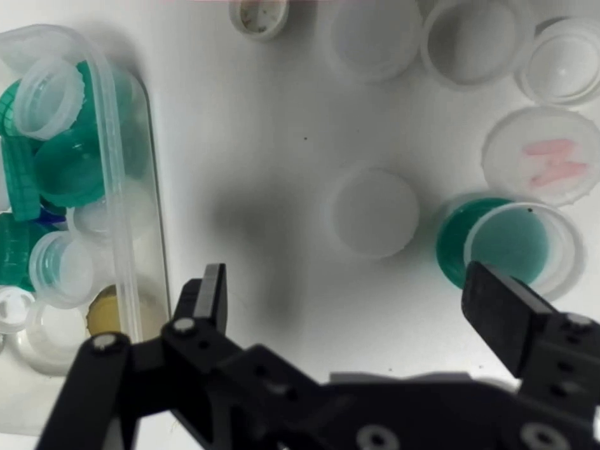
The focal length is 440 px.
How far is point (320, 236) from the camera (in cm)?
20.5
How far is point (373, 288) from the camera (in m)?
0.201
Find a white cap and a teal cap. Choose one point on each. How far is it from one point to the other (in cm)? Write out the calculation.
White cap: at (376, 27), depth ≈ 18.7 cm
Teal cap: at (68, 172), depth ≈ 19.6 cm
Gap across the image ≈ 14.9 cm
Depth gap = 19.6 - 18.7 = 0.9 cm
Straight-line distance = √(gap across the image² + depth gap²) = √(14.9² + 0.9²) = 14.9 cm
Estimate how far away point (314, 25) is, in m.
0.196
